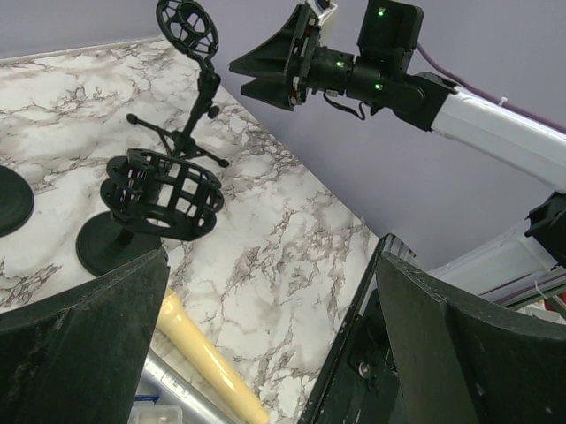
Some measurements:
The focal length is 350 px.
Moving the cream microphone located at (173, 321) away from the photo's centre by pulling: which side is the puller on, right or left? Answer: left
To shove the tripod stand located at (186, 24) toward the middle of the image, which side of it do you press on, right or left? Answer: left
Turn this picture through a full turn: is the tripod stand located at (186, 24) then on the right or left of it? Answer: left
